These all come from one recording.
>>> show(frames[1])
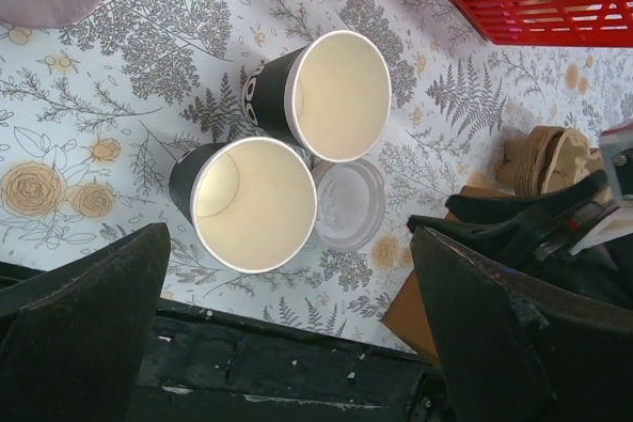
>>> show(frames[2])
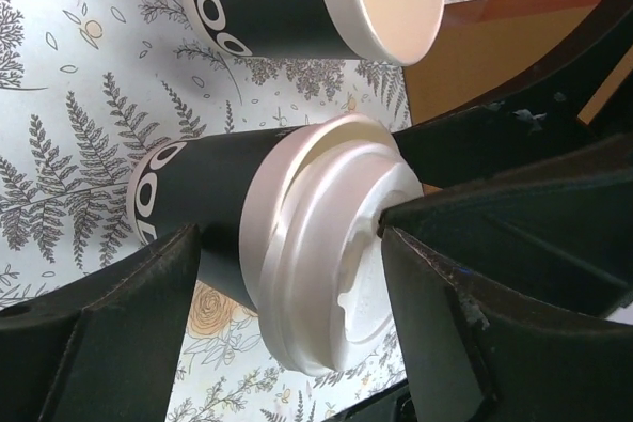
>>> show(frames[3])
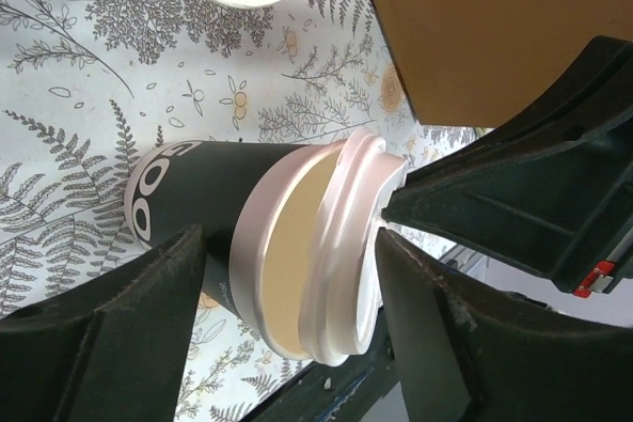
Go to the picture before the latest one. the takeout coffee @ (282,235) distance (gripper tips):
23 mm
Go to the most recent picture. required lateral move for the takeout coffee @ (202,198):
left
